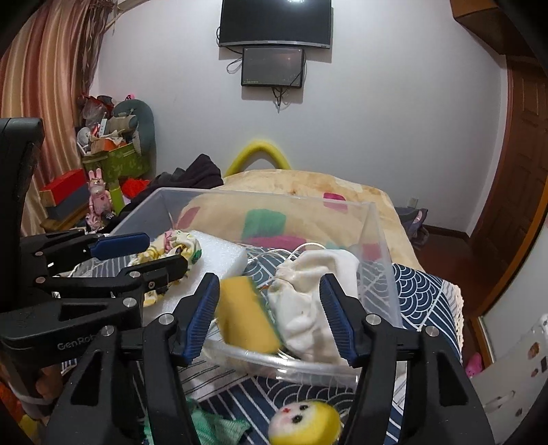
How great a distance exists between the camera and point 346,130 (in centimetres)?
124.6

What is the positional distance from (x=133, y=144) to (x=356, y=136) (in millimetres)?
1618

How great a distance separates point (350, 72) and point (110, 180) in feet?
5.83

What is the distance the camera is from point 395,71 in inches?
36.39

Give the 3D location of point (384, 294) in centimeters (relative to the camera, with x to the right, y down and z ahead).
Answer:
(7.5, 4.4, 11.8)

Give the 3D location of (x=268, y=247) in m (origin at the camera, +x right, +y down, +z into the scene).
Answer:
(0.001, 0.022, 0.239)

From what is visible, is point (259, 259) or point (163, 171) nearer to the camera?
point (259, 259)

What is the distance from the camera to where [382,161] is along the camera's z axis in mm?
1315

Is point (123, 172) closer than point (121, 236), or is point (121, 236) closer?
point (121, 236)

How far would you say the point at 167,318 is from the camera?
0.07m

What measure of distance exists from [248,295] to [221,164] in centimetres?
151.1

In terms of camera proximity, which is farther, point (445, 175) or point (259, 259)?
point (445, 175)

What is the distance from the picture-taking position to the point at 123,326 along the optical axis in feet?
0.23

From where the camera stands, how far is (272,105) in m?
1.24

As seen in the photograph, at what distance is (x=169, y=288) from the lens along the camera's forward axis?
165mm

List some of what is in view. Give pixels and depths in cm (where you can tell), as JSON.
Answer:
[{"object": "yellow sponge", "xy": [244, 313], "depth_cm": 13.9}, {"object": "cream fleece pouch", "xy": [308, 291], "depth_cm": 16.8}, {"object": "green knit cloth", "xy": [219, 427]}]

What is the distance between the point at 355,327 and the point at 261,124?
1.45 m

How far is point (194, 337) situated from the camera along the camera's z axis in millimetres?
71
